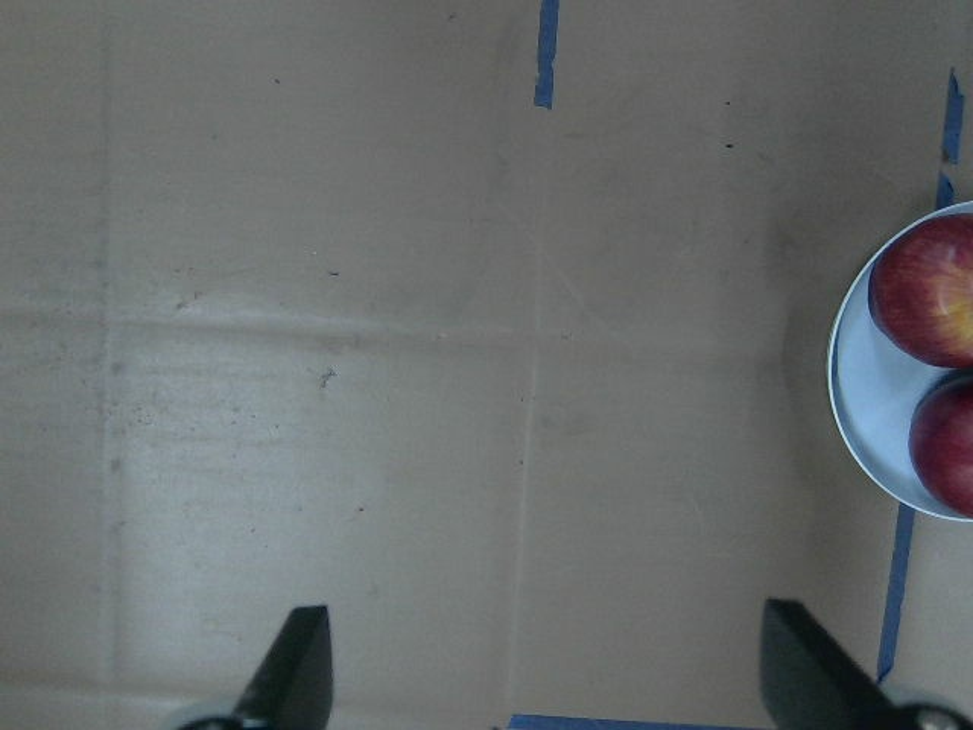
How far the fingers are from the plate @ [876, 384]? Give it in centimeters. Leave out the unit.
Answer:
32.2
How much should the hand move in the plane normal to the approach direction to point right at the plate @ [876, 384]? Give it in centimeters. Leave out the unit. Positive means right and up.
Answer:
20.6, 2.3
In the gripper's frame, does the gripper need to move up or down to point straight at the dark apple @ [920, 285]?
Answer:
up
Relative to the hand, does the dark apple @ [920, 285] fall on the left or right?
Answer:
right
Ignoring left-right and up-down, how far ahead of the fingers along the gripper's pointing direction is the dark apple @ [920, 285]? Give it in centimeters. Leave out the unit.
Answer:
19.4
